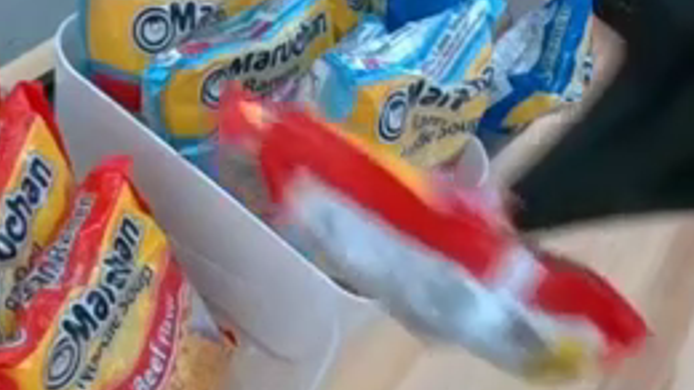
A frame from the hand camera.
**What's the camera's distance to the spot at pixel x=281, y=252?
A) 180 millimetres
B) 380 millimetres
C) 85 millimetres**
B)

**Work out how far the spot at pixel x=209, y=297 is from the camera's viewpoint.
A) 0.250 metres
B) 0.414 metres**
B)

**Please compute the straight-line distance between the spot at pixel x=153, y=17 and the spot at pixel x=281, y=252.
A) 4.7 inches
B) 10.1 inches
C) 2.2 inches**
A)

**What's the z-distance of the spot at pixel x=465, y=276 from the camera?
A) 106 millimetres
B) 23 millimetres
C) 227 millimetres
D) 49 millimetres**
C)

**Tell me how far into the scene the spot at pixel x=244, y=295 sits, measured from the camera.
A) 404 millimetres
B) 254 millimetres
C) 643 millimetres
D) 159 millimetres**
A)

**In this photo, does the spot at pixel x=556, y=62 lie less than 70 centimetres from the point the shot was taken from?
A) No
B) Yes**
B)

